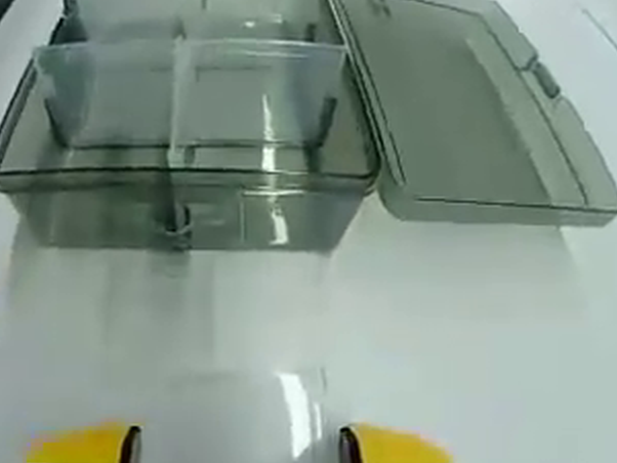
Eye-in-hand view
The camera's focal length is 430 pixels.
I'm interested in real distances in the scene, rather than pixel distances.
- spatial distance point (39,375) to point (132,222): 6.1 cm
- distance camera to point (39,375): 11.5 cm
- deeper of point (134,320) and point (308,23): point (308,23)
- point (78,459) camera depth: 7.5 cm
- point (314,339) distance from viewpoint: 14.2 cm
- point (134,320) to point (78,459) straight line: 6.1 cm
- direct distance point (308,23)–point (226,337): 14.3 cm
